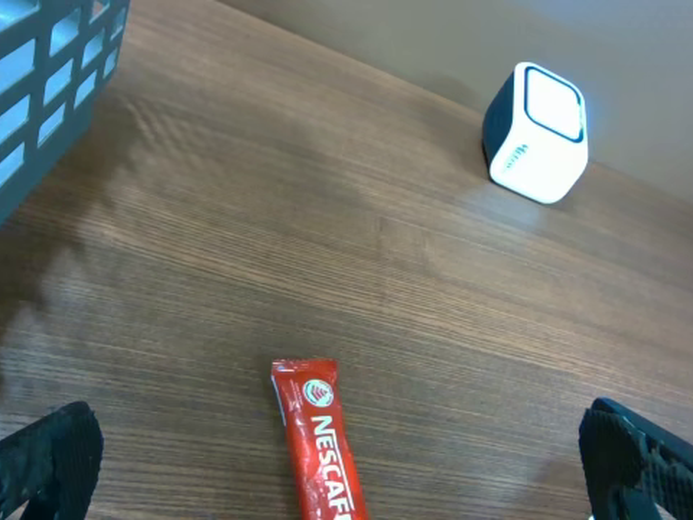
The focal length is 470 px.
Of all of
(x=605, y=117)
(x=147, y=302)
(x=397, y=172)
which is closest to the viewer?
(x=147, y=302)

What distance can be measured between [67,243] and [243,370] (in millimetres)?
109

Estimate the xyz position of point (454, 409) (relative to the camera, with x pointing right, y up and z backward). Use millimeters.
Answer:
(60, -83, -261)

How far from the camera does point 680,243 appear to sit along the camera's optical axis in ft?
1.882

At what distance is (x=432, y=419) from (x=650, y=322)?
27.9 cm

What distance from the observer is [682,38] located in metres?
0.537

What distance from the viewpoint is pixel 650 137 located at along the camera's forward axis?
2.059 ft

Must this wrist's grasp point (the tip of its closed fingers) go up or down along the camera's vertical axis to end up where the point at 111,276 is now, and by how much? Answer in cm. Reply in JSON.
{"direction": "up", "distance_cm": 2.6}

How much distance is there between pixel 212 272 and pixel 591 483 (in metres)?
0.209

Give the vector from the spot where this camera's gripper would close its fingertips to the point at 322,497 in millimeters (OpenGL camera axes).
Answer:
(-8, -62, -92)

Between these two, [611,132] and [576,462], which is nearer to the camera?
[576,462]

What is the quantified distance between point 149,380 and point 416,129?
0.373m

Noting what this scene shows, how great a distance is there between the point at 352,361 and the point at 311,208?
0.121m

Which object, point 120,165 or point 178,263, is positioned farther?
point 120,165

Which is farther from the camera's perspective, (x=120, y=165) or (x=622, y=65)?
(x=622, y=65)

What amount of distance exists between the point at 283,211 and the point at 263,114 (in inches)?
4.56

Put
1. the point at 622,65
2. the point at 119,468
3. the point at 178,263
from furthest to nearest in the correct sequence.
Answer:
the point at 622,65 → the point at 178,263 → the point at 119,468

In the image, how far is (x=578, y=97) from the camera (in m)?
0.493

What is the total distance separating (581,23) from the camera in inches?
20.71

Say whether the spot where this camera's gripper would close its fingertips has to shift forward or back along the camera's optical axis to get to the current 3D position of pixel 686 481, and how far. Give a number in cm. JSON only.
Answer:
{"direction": "back", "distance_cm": 2.8}

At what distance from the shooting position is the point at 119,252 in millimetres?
241

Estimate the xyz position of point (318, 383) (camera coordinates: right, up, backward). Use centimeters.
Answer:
(-1.3, -5.8, -22.2)

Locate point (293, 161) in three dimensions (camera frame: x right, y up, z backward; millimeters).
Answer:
(-40, 76, -358)

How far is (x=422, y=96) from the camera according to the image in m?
0.552

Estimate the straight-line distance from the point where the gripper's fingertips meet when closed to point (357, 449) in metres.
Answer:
0.138

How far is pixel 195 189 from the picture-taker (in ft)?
0.965

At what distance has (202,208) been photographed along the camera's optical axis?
28.6cm
